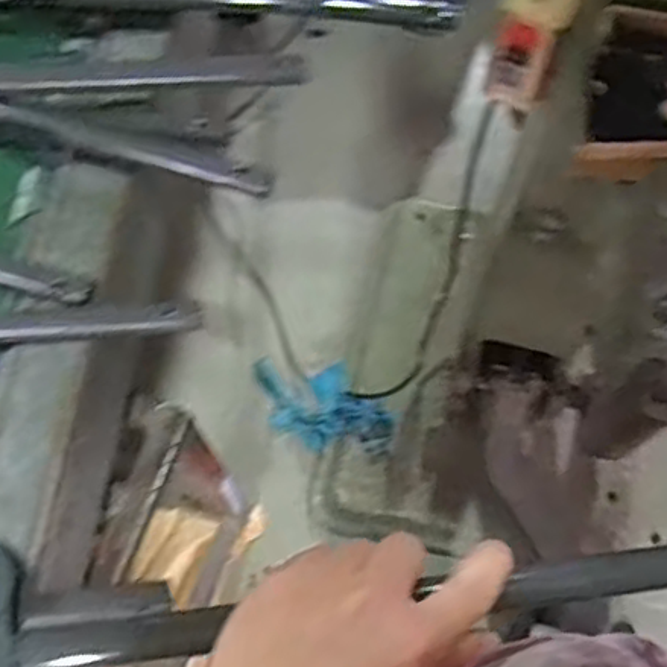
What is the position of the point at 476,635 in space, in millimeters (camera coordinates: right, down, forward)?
(59, 124, 361)

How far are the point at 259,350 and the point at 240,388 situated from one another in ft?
0.233

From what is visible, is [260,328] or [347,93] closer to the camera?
[260,328]

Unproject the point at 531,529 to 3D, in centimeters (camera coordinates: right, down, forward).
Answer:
(27.8, 27.6, 123.6)

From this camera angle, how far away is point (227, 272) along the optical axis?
1.495 meters

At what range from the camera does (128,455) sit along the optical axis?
717mm

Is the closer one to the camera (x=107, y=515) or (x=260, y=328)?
(x=107, y=515)

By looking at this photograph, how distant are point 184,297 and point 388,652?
3.740 ft

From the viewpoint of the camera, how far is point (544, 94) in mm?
707

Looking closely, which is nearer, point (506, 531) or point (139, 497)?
point (139, 497)

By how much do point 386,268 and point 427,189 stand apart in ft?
0.549

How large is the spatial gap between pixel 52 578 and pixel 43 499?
0.154 feet

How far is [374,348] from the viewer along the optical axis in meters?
1.409

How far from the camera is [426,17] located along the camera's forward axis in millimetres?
673

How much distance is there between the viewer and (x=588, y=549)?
127.4 cm

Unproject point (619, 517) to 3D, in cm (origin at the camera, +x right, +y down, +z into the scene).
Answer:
(42.7, 27.5, 130.4)

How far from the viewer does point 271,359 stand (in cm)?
146.6

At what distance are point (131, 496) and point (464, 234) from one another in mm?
502

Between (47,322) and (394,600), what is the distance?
1.061ft

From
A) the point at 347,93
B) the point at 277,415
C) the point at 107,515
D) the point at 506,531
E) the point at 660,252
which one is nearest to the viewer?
the point at 660,252

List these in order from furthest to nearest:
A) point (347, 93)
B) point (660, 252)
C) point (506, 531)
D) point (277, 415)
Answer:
1. point (347, 93)
2. point (277, 415)
3. point (506, 531)
4. point (660, 252)

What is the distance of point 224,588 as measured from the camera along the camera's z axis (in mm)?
1243

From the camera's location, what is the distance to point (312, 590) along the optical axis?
33.2 cm
